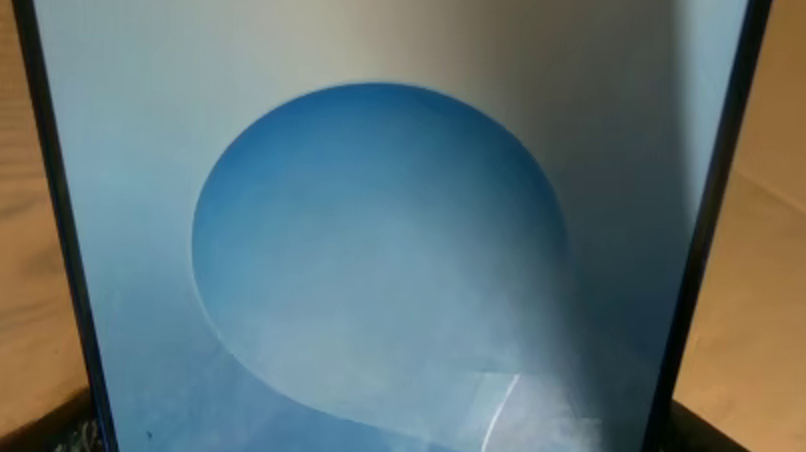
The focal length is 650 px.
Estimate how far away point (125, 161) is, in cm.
7.6
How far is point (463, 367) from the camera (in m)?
0.085
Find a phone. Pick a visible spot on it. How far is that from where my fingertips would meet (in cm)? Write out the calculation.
Where the fingertips would meet: pixel (377, 432), depth ≈ 9.5 cm
Phone: pixel (389, 49), depth ≈ 7.0 cm
Forward = object depth - fingertip depth = 7.0 - 9.5 = -2.5 cm
Right of the fingertips ≈ 0.2 cm
Down from the fingertips ≈ -5.0 cm
Total distance = √(forward² + right² + down²) = √((-2.5)² + 0.2² + (-5.0)²) = 5.6 cm
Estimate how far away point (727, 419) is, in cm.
84.8
